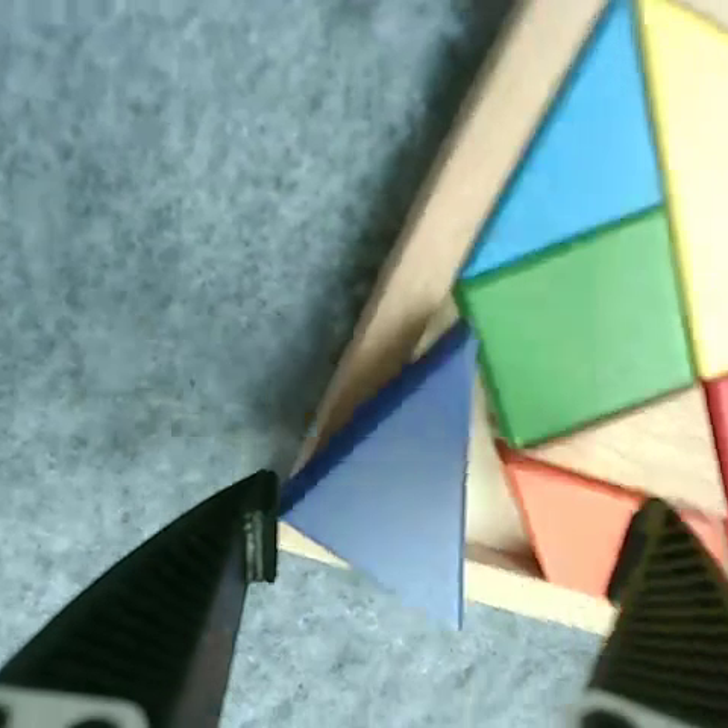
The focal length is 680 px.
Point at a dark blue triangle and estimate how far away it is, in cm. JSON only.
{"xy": [404, 478], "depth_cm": 11.9}
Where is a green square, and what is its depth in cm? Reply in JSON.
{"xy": [578, 326], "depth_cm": 11.9}
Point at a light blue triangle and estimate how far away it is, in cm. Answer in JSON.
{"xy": [578, 150], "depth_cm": 10.7}
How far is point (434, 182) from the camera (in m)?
0.111
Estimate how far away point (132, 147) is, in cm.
11.2
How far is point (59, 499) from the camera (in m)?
0.137
